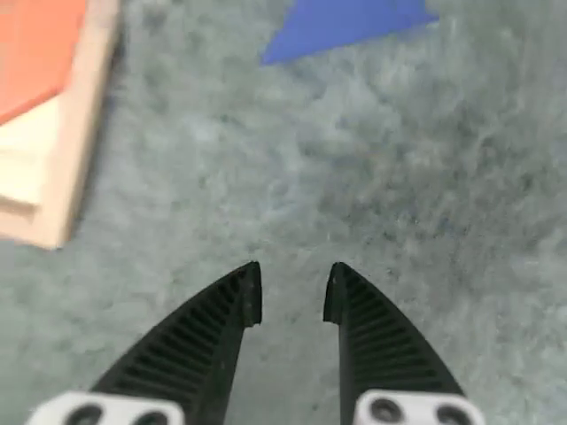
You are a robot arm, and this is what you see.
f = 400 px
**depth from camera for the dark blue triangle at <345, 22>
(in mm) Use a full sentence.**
The distance between the lens and the dark blue triangle at <345, 22> is 149 millimetres.

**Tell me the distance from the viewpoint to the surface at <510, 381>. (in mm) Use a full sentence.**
The surface at <510, 381> sits 205 millimetres from the camera.

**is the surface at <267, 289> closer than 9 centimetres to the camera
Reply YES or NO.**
NO.

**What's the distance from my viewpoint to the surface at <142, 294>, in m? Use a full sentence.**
The z-distance from the camera to the surface at <142, 294> is 0.175 metres.

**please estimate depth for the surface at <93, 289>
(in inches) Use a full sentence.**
The distance between the lens and the surface at <93, 289> is 6.8 inches.

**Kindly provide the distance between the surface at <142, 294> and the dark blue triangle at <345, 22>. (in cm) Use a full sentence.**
Going straight from the surface at <142, 294> to the dark blue triangle at <345, 22> covers 13.9 centimetres.

